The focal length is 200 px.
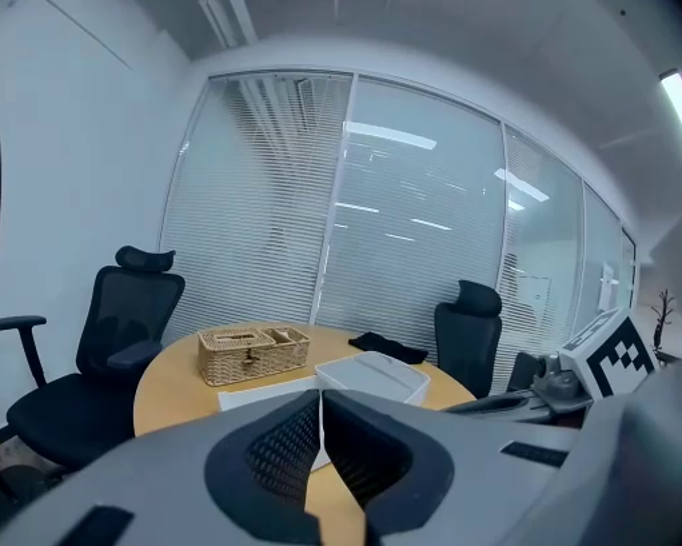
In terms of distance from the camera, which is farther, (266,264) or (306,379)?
(266,264)

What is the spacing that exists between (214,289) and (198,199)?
1.802 feet

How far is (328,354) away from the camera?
2.230 feet

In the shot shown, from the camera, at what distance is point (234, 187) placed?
3.306 ft

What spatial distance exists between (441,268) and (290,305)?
845 millimetres

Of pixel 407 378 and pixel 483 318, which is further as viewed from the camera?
pixel 483 318

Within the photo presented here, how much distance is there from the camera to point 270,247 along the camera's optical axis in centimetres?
102.0

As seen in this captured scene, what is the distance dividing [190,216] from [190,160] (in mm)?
386

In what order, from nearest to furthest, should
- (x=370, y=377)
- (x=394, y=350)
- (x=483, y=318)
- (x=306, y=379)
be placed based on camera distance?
1. (x=306, y=379)
2. (x=370, y=377)
3. (x=394, y=350)
4. (x=483, y=318)

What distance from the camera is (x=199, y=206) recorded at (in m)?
0.992

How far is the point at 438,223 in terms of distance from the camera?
42.33 inches

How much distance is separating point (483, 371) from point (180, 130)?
2.345 meters

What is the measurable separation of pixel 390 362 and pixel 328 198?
0.850m

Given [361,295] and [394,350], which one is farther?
[361,295]

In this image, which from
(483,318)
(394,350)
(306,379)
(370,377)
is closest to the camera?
(306,379)

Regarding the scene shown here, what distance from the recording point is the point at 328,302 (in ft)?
3.423

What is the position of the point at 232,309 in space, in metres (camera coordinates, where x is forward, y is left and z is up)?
(1.003, 0.597, -0.194)

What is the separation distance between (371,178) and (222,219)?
852 mm

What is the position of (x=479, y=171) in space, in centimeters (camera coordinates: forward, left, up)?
(109.0, -86.7, 63.7)

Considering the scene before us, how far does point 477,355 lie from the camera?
0.943 metres

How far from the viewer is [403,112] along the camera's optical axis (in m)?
1.063

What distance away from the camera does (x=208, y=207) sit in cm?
99.6

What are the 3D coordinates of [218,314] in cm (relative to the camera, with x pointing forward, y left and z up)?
(99.6, 69.4, -22.8)
